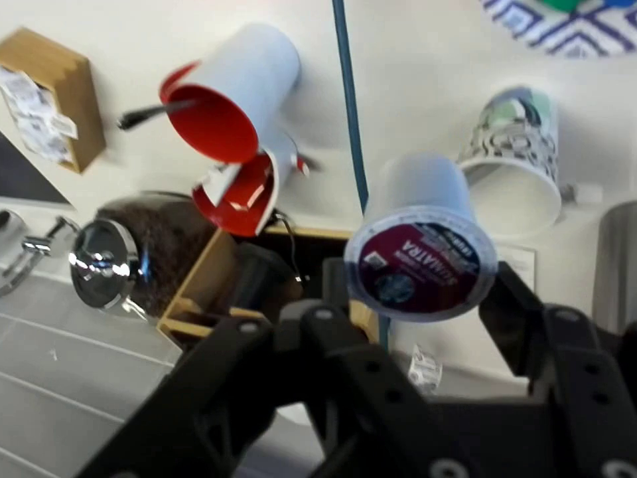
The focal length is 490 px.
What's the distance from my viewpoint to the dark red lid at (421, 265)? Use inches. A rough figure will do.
6in
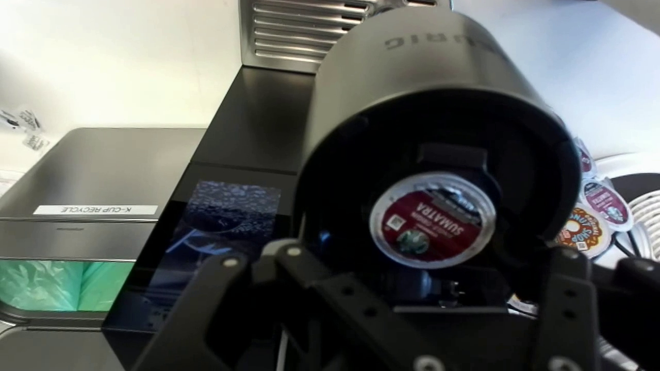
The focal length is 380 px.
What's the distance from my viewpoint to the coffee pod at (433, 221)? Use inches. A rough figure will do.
6in
